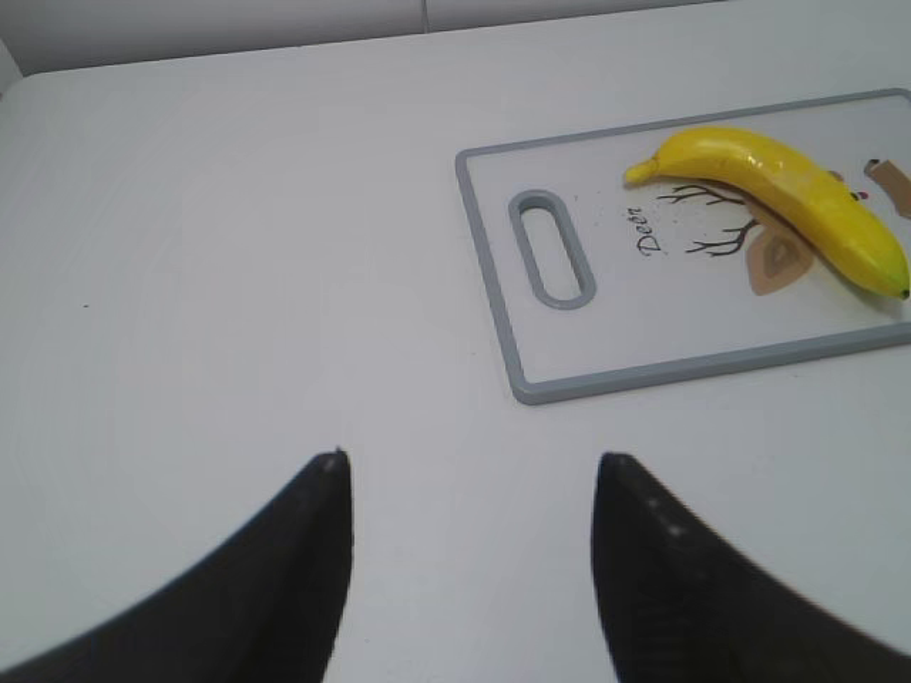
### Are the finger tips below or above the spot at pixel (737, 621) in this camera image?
The finger tips appear above the spot at pixel (737, 621) in the camera image.

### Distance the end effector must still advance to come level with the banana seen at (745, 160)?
Measured along the approach axis, the fingertips are short of the banana seen at (745, 160) by 14.6 inches.

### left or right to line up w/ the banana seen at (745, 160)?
For alignment with the banana seen at (745, 160), the direction of travel is right.

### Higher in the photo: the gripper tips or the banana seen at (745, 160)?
In the photo, the banana seen at (745, 160) appears higher than the gripper tips.

